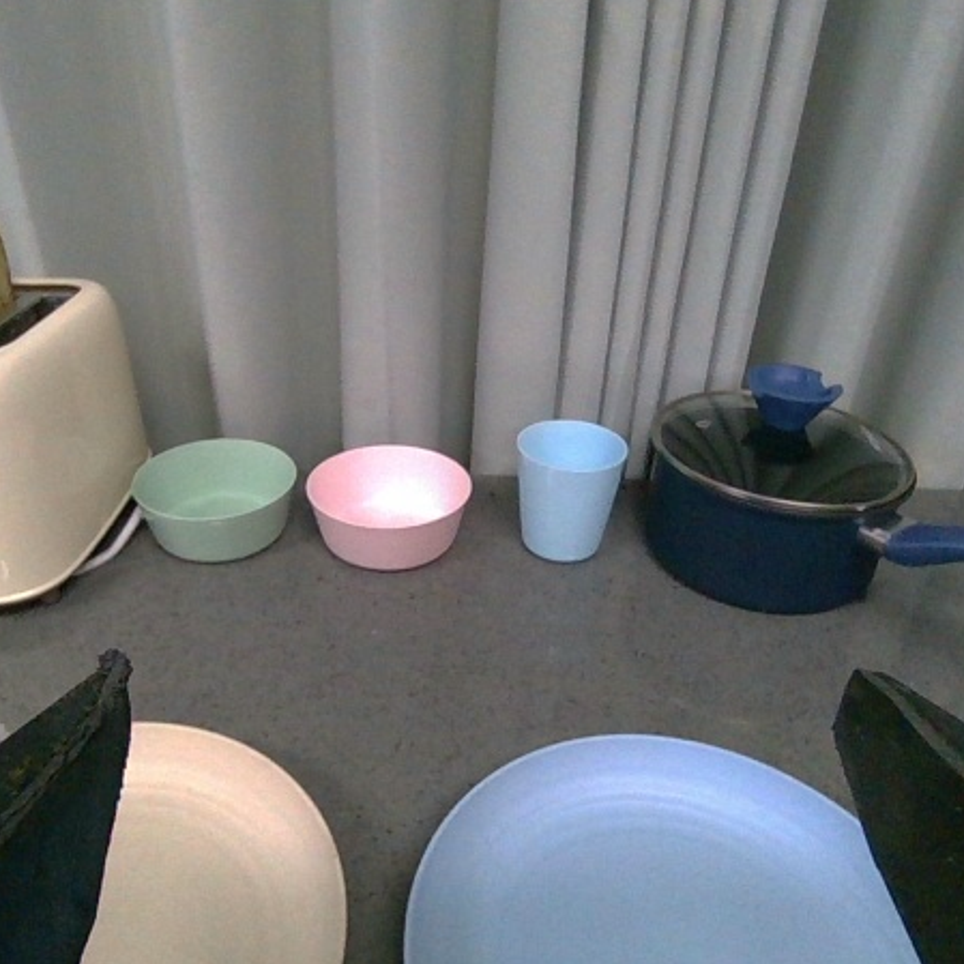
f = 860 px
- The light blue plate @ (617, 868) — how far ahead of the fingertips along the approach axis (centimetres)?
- 17.7 centimeters.
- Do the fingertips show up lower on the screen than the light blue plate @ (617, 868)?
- No.
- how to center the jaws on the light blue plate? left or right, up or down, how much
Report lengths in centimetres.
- Right 8.8 centimeters and down 27.0 centimeters.
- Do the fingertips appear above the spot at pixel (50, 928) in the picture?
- Yes.
